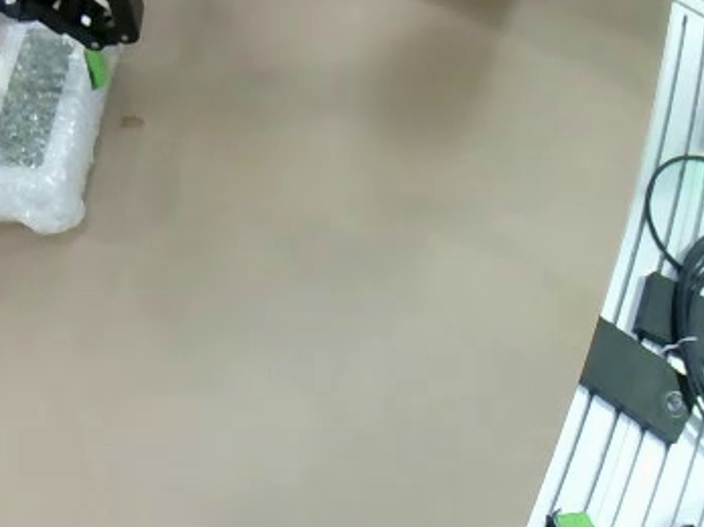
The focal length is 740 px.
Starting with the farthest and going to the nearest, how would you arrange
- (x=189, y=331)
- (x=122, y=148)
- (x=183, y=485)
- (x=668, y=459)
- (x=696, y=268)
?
(x=696, y=268)
(x=668, y=459)
(x=122, y=148)
(x=189, y=331)
(x=183, y=485)

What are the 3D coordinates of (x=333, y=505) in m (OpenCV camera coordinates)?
(-0.010, 0.150, 0.438)

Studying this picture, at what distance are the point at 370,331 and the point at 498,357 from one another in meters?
0.087

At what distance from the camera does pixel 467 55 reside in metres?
0.551

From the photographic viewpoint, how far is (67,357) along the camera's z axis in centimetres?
44.9

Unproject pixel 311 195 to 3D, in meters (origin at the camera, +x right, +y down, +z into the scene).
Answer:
(-0.027, -0.047, 0.501)

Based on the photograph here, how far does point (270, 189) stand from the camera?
49.9 centimetres

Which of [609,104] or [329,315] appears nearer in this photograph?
[329,315]

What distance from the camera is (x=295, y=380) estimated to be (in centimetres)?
46.1

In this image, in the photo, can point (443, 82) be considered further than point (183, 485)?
Yes

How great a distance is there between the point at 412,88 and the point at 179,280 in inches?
8.73

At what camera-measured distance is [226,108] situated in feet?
1.693

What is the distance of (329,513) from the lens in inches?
17.19

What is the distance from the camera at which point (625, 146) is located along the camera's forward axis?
0.542 meters

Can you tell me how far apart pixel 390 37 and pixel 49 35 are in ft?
0.825

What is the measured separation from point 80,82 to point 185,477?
0.882 ft

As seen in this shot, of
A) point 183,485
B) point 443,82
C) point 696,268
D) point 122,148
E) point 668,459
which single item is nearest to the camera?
point 183,485

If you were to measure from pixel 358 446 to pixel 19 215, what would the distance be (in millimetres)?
264

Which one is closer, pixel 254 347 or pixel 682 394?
pixel 254 347

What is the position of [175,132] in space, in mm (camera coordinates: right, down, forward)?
(-124, -94, 506)

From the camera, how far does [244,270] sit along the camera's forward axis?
1.574 ft

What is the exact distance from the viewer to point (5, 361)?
444 millimetres

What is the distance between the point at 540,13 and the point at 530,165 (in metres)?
0.145
